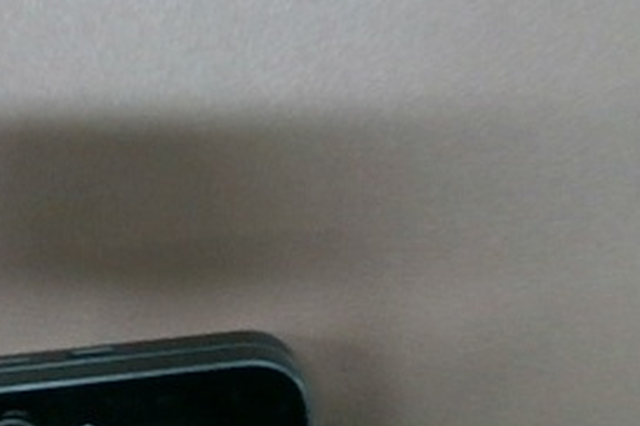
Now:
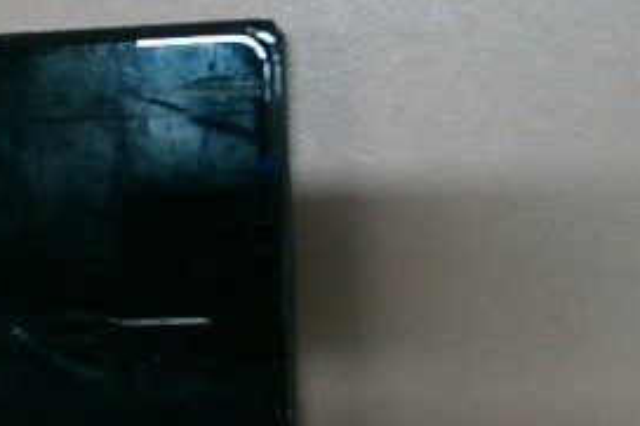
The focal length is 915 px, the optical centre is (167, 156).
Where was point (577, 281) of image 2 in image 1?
out of view
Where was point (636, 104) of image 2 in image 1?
out of view
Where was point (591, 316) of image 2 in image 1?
out of view
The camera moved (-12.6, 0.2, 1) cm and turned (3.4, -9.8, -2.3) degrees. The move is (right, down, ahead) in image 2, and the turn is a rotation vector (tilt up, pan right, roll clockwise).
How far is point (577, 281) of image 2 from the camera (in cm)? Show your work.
Match in image 1: out of view, so can't triangulate
Estimated depth ≈ 15.4 cm
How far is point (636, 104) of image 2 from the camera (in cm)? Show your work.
Match in image 1: out of view, so can't triangulate
Estimated depth ≈ 15.1 cm
